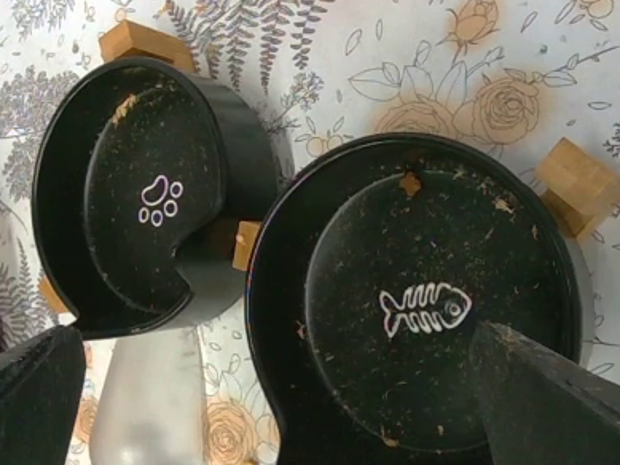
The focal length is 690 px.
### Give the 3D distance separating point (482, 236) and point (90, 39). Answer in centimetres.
That's roughly 27.5cm.

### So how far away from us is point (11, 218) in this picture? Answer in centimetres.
The camera is 44.8cm from point (11, 218).

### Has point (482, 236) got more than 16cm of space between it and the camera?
Yes

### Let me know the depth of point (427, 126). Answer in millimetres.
About 295mm.

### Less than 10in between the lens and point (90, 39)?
No

